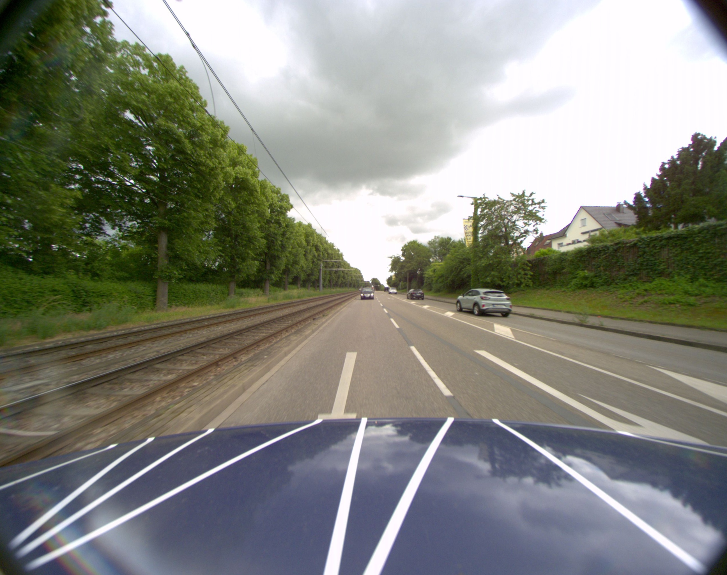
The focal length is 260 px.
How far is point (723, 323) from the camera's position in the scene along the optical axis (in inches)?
356

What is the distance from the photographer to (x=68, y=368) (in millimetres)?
5799

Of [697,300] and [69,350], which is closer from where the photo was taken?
[69,350]

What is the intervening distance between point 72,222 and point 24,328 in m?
5.63

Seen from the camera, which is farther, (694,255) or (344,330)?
(694,255)

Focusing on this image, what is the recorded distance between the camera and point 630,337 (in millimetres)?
8695

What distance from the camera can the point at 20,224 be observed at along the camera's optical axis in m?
9.51

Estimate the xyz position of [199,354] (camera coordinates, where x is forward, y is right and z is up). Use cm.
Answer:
(717, -464, -179)

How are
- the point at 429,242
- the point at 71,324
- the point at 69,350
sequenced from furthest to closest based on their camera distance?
the point at 429,242
the point at 71,324
the point at 69,350

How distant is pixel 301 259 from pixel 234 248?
660 inches

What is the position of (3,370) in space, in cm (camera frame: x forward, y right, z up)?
(580, -821, -181)

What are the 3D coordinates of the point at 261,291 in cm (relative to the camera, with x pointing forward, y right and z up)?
(3166, -1286, -7)

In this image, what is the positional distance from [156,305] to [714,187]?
121ft

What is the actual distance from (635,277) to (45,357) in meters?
25.2

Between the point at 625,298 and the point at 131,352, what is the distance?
2186 centimetres

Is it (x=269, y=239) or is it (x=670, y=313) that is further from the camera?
(x=269, y=239)

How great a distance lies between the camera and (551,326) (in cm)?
1143

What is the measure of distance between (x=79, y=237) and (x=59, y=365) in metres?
10.2

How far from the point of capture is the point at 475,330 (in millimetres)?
9705

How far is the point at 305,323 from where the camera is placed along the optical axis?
12.6m

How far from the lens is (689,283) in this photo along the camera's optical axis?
1210 centimetres

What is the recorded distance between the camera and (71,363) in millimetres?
5887

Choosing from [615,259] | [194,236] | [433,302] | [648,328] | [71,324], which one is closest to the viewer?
[71,324]
